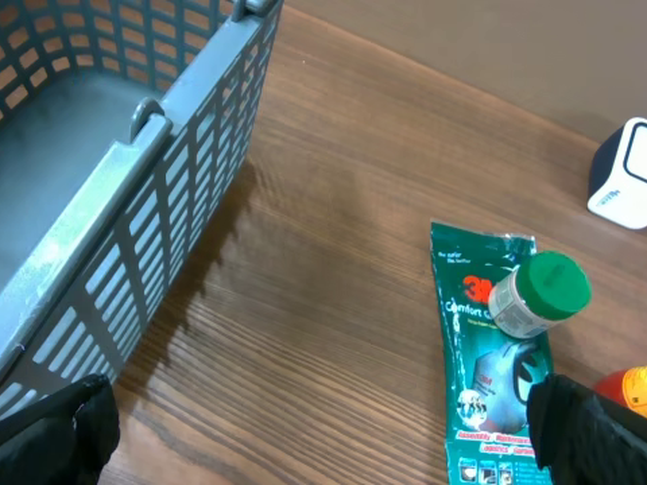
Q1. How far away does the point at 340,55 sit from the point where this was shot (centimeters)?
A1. about 66.1 cm

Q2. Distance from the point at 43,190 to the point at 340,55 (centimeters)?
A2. about 44.2 cm

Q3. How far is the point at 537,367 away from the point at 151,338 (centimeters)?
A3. about 39.0 cm

